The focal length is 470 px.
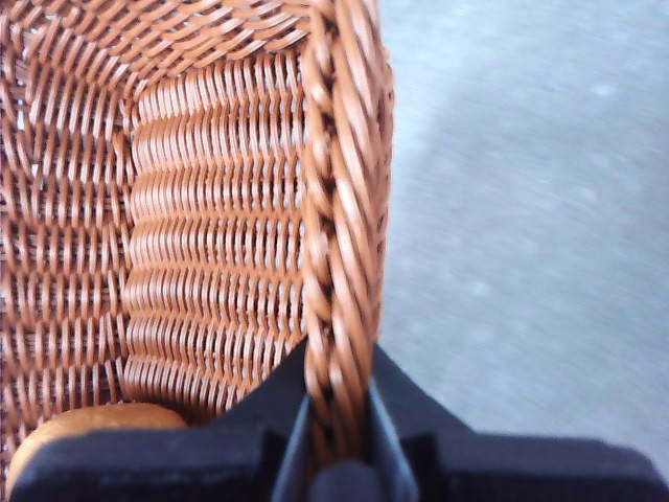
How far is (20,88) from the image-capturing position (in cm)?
20.4

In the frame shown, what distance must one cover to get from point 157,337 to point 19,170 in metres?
0.095

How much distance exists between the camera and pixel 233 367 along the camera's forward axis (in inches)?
7.52

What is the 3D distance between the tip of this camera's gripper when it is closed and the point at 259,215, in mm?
79

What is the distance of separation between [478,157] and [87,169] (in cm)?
28.6

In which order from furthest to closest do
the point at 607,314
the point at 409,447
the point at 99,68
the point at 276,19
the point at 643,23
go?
the point at 643,23
the point at 607,314
the point at 99,68
the point at 276,19
the point at 409,447

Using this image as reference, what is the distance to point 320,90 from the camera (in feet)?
0.304

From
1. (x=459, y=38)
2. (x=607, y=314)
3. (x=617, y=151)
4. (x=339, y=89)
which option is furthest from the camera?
(x=459, y=38)

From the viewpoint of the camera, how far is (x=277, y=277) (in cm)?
18.3

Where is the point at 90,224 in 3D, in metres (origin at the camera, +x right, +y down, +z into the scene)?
(-0.122, -0.012, 0.229)

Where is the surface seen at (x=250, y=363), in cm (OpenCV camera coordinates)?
(-3.6, 4.5, 18.6)

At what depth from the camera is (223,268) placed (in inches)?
7.83

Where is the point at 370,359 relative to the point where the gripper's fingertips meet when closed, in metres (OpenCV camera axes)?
(0.006, -0.004, -0.038)

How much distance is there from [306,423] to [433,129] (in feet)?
1.177

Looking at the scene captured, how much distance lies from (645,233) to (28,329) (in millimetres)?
366

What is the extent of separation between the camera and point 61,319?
0.217 meters

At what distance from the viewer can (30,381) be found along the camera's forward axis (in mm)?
210

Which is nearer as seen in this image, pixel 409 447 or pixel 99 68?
pixel 409 447

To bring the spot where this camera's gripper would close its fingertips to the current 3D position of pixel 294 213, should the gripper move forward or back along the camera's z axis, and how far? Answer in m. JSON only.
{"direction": "forward", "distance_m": 0.048}

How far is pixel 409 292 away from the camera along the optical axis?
37.4cm

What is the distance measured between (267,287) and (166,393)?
7.1cm

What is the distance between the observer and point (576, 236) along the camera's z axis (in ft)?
1.113

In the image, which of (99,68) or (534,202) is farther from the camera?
(534,202)

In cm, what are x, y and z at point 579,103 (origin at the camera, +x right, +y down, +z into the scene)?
(18.5, -11.5, 37.0)

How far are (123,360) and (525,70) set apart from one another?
37.0 centimetres

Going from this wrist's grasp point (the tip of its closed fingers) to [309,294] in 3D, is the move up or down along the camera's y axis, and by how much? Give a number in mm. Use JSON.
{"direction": "up", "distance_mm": 17}

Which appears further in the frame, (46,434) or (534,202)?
(534,202)
